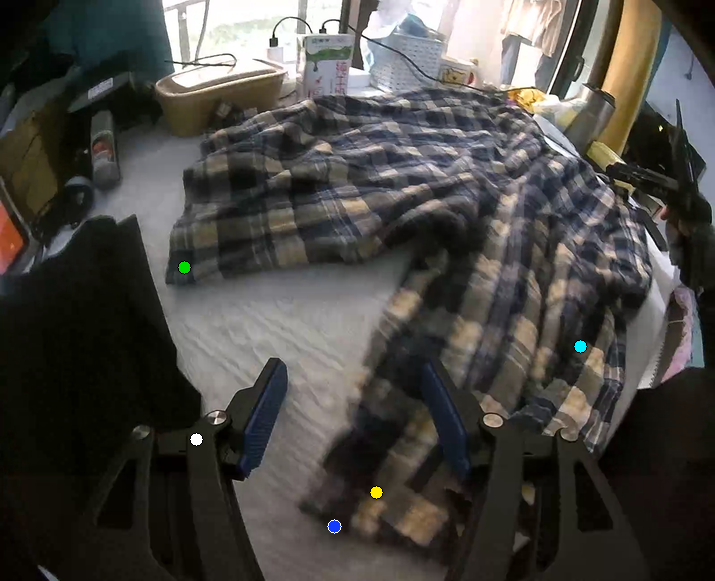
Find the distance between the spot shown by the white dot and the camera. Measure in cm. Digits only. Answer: 6.0
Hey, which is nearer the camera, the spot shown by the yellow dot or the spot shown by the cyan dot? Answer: spot shown by the yellow dot
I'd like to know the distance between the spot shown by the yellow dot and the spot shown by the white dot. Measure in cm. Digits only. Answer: 7.8
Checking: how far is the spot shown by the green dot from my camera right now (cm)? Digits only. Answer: 13.8
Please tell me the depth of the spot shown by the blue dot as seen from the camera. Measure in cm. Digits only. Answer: 8.6
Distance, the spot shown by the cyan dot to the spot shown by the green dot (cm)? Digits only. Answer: 24.7
